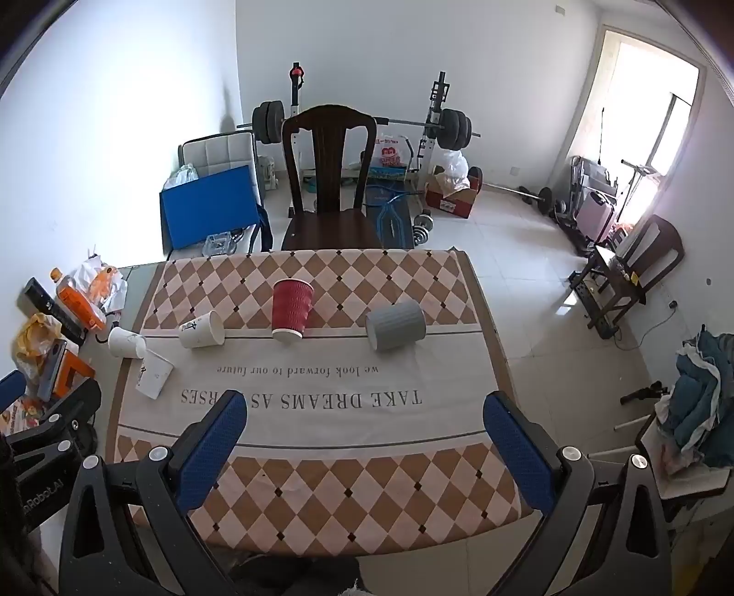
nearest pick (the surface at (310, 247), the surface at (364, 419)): the surface at (364, 419)
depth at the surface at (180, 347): 53.5 centimetres
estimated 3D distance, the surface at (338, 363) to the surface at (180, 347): 36.4 centimetres
